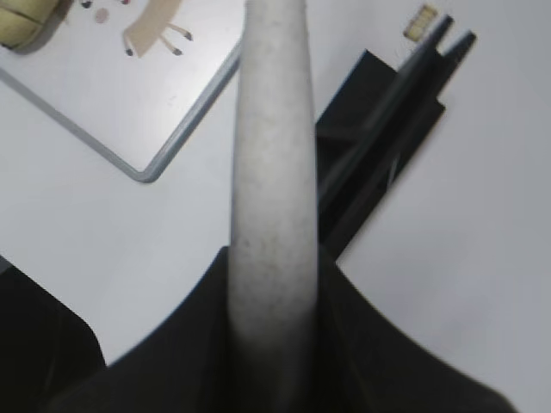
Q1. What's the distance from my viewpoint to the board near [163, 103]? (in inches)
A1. 13.5 inches

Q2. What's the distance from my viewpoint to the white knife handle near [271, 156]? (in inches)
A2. 3.6 inches

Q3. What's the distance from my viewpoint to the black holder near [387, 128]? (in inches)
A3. 8.8 inches

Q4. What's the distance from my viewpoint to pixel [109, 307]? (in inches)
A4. 14.0 inches

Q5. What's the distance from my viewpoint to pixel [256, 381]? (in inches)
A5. 3.5 inches

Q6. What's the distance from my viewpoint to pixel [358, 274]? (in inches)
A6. 13.7 inches

